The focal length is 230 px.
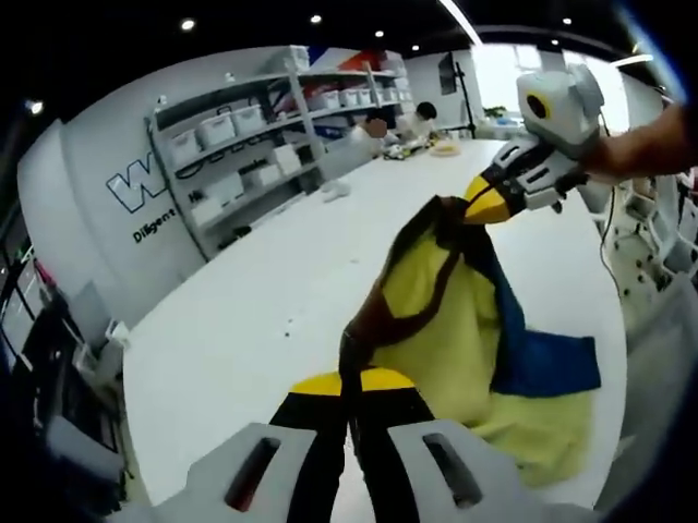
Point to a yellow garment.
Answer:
(458, 327)

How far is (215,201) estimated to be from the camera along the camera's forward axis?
1683 millimetres

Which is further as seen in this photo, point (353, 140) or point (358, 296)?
point (353, 140)

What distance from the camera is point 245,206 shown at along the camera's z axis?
224.2 cm

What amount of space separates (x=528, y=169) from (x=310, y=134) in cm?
242.6

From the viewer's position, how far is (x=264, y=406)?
280 millimetres

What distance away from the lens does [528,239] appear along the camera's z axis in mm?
424

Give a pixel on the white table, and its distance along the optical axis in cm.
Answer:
(251,305), 49.3 cm

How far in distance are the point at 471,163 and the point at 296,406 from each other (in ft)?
3.884

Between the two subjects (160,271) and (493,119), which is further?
(493,119)

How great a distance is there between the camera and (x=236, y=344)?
0.400 metres

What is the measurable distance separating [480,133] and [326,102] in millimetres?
2039

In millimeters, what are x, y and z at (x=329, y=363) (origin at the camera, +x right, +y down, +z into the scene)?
(-36, 156, 328)

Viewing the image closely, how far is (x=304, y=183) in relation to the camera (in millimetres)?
2688

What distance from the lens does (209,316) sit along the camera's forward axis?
49.8cm

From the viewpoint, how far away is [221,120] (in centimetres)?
143.7

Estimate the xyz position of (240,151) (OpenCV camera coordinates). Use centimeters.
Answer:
(-128.3, -123.9, 220.0)

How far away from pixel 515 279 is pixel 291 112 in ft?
9.280

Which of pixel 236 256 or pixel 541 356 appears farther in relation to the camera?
pixel 236 256
